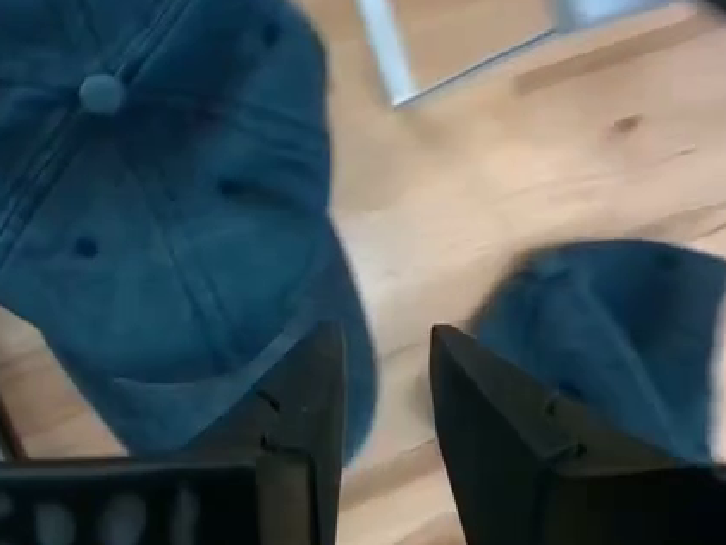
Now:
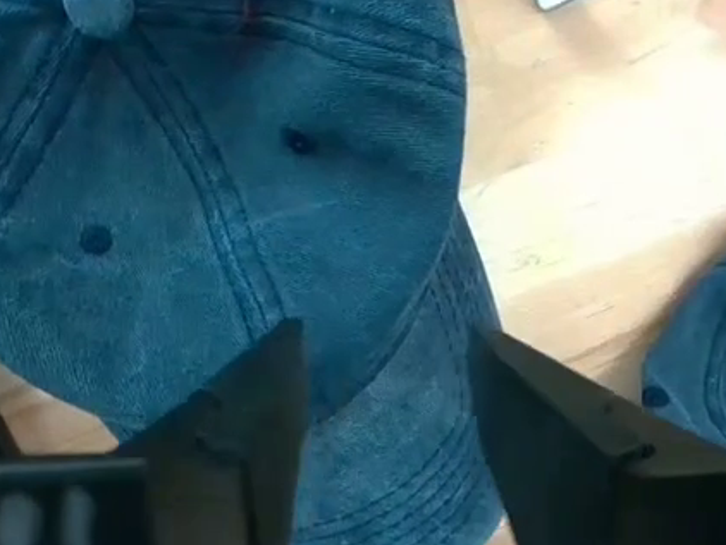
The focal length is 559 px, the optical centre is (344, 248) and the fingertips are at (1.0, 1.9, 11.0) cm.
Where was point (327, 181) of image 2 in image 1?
[245, 213]
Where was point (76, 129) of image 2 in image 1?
[75, 174]
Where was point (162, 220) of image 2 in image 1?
[132, 235]
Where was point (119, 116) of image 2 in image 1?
[106, 166]
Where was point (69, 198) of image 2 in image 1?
[69, 218]
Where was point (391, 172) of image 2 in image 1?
[286, 209]
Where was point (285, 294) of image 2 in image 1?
[218, 278]
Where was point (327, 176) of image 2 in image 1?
[245, 210]
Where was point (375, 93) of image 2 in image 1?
[278, 160]
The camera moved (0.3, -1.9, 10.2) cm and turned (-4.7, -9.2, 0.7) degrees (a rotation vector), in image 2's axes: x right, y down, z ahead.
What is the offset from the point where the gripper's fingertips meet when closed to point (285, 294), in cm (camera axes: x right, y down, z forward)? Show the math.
Match in image 1: (218, 278)
Lens distortion: small
Without the rotation = (218, 278) rotated by (4.7, 9.2, -0.7) degrees = (310, 233)
Shift in y = 233 - 294 = -61 px
Pixels from centre = 233 - 248 = -15 px
Depth = (focal length · move down - pixels from centre · move ahead) / shift = (559 · (-1.9) - (-15) · 10.2) / (-61) = (-1062.1 - (-153)) / (-61) = -909.1 / (-61) = 14.9 cm
Right of the camera = (x - centre x) · depth / focal length = (285 - 344) · 14.9 / 559 = -1.6 cm
Down from the camera = (y - centre y) · depth / focal length = (294 - 248) · 14.9 / 559 = 1.2 cm
Offset = (right, down, depth) - fingertips = (-1.6, 1.2, 14.9) - (1.0, 1.9, 11.0) = (-2.6, -0.7, 3.9) cm
Is that point where the fingertips would close? no
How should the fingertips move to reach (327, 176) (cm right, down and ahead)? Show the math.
Match in image 1: (245, 210)
Lens distortion: small, but the parallax is too slight for a reliable depth
Estimated depth ≈ 14.5 cm
Right of the camera = (x - centre x) · depth / focal length = (327 - 344) · 14.5 / 559 = -0.4 cm
Down from the camera = (y - centre y) · depth / focal length = (176 - 248) · 14.5 / 559 = -1.9 cm
Offset = (right, down, depth) - fingertips = (-0.4, -1.9, 14.5) - (1.0, 1.9, 11.0) = (-1.4, -3.8, 3.5) cm
Is that point where the fingertips would close? no
